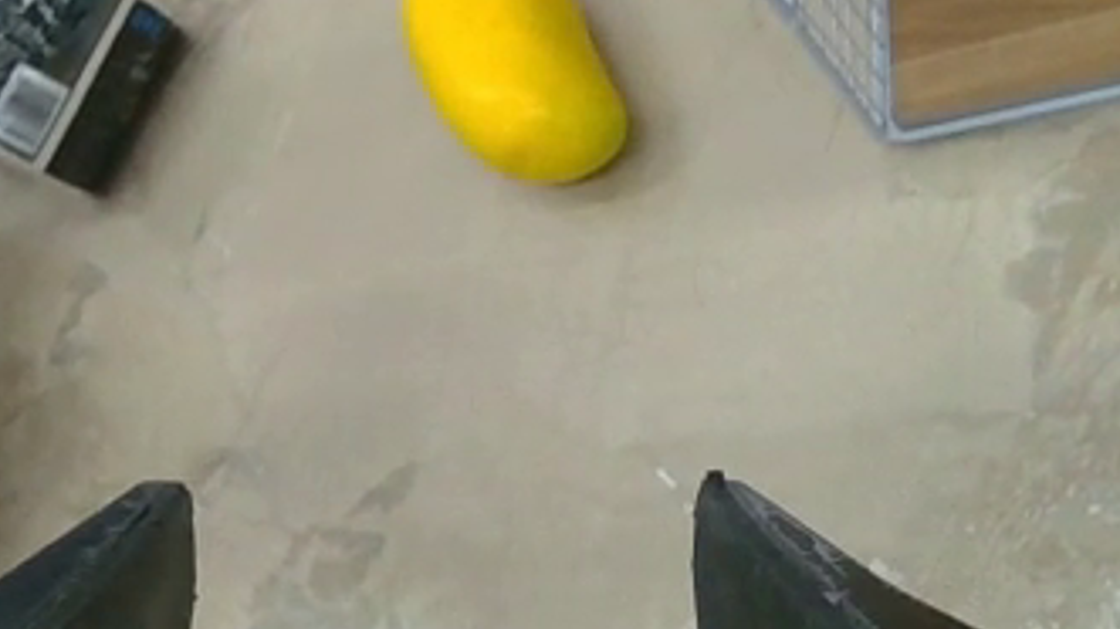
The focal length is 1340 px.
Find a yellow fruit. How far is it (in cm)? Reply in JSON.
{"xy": [502, 45], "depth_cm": 47.3}
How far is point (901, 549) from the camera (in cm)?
38.4
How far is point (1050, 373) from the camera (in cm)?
37.4
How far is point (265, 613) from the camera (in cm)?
52.5
